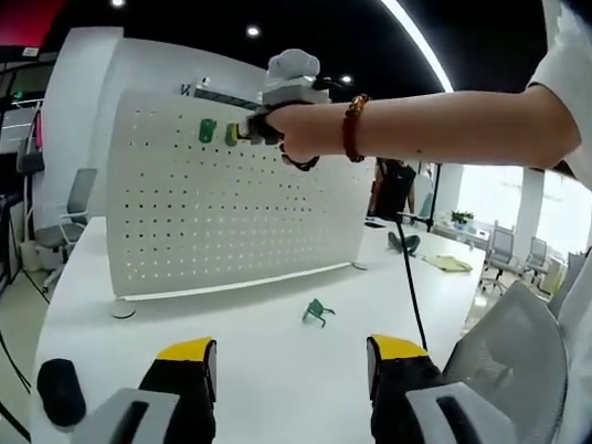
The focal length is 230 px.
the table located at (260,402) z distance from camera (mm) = 211
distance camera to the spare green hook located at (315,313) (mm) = 434
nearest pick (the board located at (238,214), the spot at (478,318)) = board located at (238,214)
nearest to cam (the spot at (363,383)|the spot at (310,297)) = spot at (363,383)
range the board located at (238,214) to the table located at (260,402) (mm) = 339
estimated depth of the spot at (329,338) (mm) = 361
